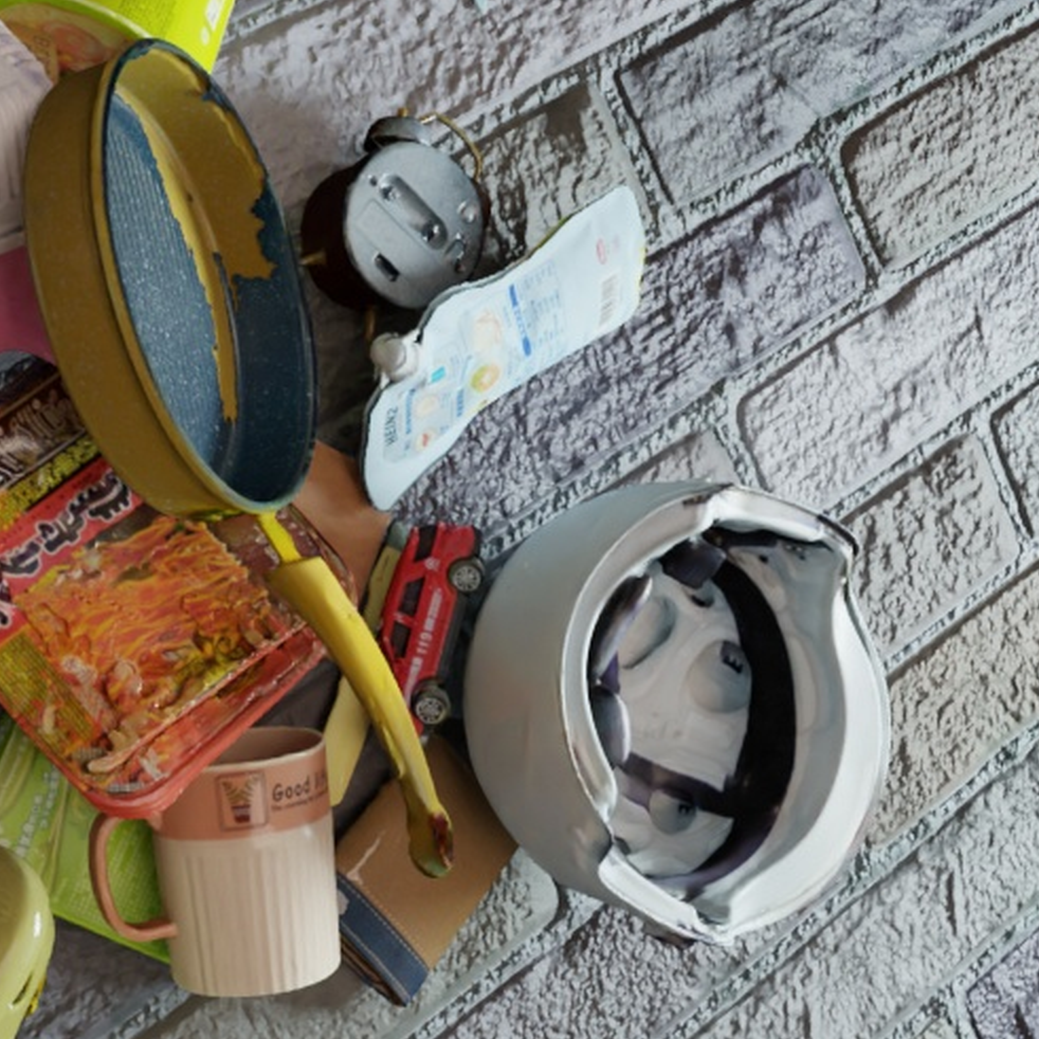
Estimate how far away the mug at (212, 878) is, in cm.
88.2
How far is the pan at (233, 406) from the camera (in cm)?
79.4
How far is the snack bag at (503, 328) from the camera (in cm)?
98.6
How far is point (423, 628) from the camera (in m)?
0.945
